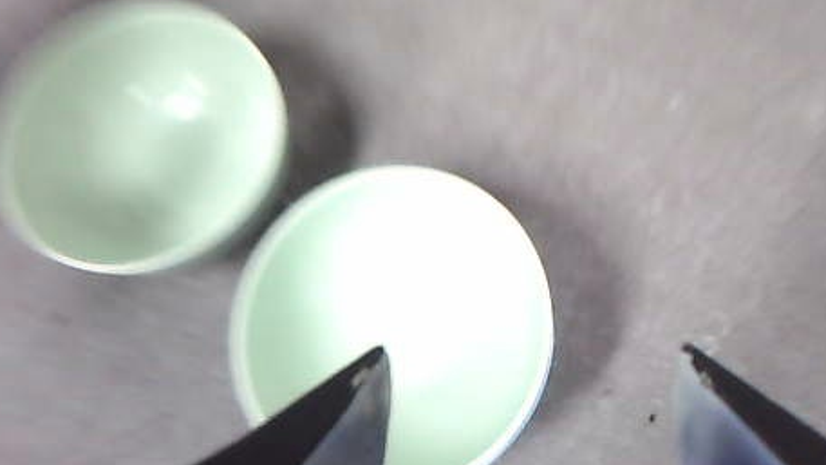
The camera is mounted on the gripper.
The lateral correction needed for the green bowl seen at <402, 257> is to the left.
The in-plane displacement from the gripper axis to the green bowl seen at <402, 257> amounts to 3 in to the left and 4 in down.
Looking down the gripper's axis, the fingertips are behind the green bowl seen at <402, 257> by 10 in.
